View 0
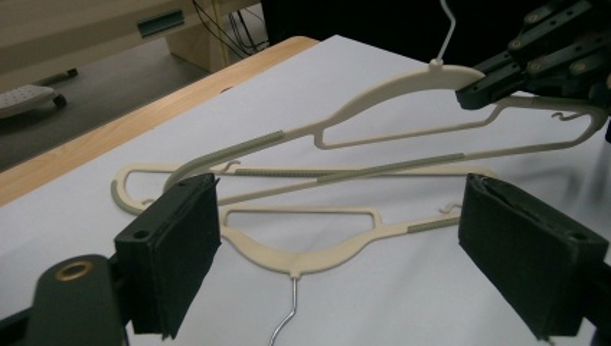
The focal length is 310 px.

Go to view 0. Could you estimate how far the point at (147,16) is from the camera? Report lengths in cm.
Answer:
131.5
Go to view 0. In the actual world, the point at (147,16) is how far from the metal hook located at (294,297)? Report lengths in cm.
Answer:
146.9
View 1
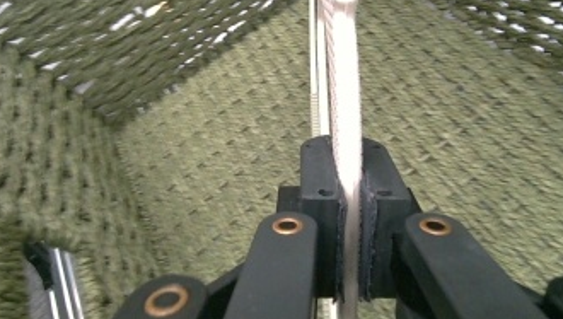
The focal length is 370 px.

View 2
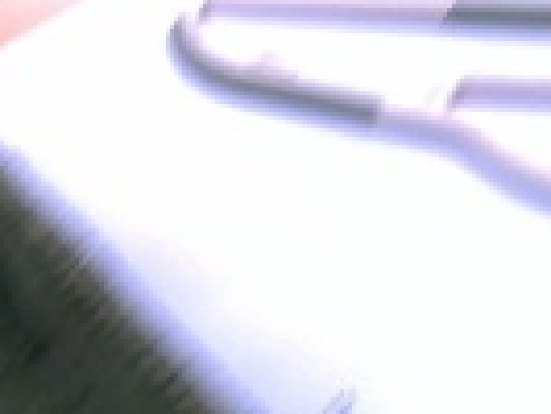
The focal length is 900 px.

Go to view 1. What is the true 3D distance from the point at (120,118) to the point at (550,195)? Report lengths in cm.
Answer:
29.7
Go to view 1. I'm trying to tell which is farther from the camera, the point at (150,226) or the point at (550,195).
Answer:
point at (150,226)
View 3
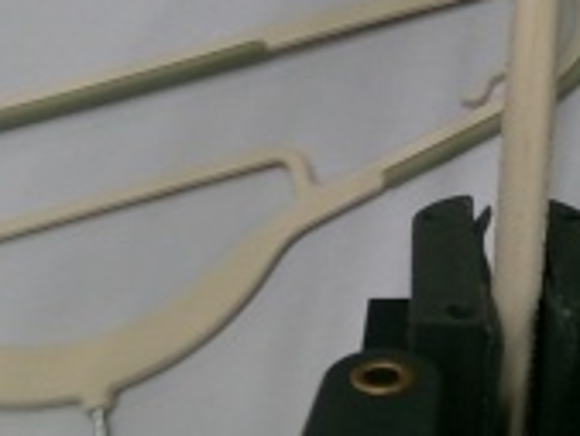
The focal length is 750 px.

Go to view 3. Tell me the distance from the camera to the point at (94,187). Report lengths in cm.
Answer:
27.6
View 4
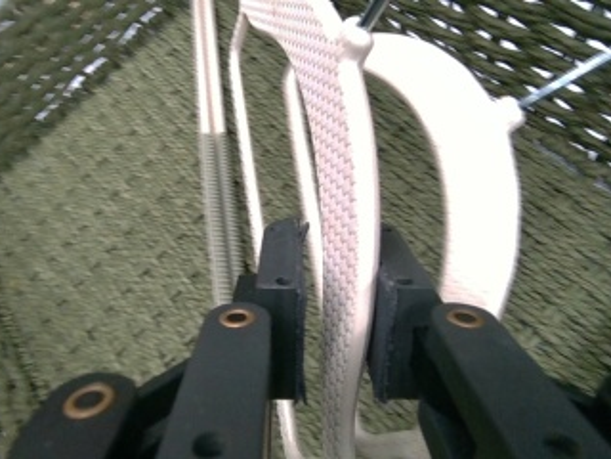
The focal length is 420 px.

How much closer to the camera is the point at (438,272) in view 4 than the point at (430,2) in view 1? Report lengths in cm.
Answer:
7.1
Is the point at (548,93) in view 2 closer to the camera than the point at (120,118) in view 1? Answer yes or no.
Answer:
no
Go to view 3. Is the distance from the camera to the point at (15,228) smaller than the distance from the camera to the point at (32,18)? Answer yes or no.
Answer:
yes
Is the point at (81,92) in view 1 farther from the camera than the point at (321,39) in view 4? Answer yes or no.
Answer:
yes
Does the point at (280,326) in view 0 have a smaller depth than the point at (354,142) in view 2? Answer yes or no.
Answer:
yes
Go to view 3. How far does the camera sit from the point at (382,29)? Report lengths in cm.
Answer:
29.1
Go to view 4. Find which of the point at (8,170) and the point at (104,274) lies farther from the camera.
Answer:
point at (8,170)
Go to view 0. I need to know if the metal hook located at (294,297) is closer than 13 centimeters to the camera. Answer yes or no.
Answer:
no
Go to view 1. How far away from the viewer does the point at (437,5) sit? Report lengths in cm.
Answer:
24.8
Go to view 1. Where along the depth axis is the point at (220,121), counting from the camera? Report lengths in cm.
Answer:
27.3
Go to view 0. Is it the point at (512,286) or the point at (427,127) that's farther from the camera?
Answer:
point at (427,127)
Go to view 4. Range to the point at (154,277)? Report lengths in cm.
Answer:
21.1
